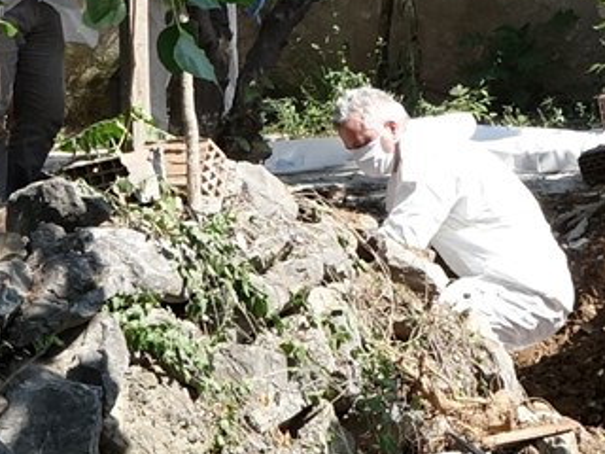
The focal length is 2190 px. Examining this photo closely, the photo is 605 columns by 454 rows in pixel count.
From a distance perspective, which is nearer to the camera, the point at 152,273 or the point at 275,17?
the point at 152,273

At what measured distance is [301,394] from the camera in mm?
6297

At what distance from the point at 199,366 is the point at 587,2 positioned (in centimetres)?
901

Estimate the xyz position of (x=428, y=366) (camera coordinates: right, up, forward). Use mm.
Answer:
(406, -448, 7078)

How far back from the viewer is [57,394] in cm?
546

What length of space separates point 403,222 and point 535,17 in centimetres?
707

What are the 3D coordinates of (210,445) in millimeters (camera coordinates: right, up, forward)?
(-241, -575, 5811)

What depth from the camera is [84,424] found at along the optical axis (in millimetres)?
5465

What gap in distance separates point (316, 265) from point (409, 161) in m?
1.13

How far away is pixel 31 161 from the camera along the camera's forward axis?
7.84 metres

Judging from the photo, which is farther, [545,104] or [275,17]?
[545,104]

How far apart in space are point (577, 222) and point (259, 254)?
350 cm

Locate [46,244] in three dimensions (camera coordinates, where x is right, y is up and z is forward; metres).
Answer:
(-0.69, -0.05, 5.91)

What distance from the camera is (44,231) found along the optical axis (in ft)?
19.6

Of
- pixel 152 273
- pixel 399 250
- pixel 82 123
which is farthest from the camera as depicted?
pixel 82 123

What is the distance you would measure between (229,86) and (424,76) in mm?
5595

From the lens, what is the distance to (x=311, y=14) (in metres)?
14.6

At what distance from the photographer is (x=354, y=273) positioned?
724 centimetres

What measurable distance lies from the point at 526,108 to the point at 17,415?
9.11m

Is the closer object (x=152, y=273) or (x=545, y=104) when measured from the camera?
(x=152, y=273)

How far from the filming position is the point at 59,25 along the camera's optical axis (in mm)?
7938

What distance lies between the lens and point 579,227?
971 centimetres

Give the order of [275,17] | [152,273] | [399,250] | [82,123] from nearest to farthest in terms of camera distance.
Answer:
[152,273] → [399,250] → [275,17] → [82,123]
